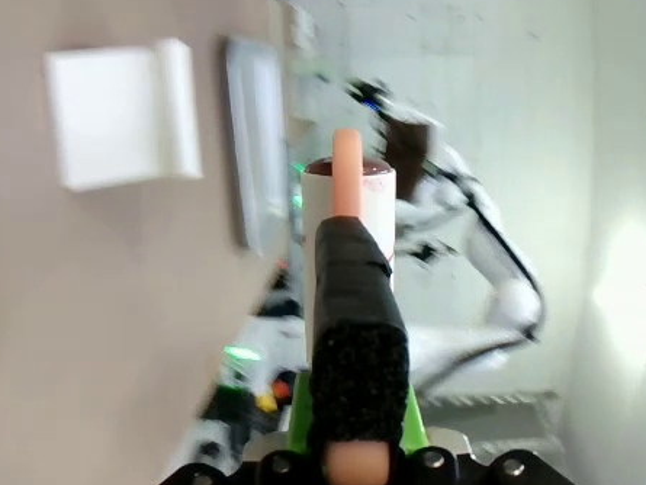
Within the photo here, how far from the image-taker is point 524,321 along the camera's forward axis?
1073 millimetres

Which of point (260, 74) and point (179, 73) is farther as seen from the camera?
point (260, 74)

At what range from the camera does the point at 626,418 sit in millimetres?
2832

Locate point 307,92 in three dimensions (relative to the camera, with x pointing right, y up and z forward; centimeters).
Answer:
(-6.8, 65.5, 224.0)

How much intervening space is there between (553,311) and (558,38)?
2128 millimetres

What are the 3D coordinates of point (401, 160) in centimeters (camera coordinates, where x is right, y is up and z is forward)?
(15.1, 15.7, 100.1)

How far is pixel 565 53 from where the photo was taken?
11.475 ft

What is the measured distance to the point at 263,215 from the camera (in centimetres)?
102.7

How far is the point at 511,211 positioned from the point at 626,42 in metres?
1.533

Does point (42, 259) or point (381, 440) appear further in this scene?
point (42, 259)

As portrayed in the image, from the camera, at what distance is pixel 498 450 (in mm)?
3743

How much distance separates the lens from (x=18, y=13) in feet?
0.988

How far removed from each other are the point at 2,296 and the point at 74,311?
0.090 meters

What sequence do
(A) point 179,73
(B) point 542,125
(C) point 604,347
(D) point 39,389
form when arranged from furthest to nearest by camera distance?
(B) point 542,125
(C) point 604,347
(A) point 179,73
(D) point 39,389

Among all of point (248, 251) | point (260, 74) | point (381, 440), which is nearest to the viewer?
point (381, 440)

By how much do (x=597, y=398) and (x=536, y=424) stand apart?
0.840 meters

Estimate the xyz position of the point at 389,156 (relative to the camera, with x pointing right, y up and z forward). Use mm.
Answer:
(129, 166, 1004)

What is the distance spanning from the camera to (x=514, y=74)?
11.807 feet

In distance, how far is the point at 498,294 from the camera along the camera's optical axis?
1113mm

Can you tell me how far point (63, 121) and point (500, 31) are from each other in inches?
150.35

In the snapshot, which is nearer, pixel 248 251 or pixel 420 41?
pixel 248 251

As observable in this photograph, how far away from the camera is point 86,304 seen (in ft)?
1.333

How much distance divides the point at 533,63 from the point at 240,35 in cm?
333.5
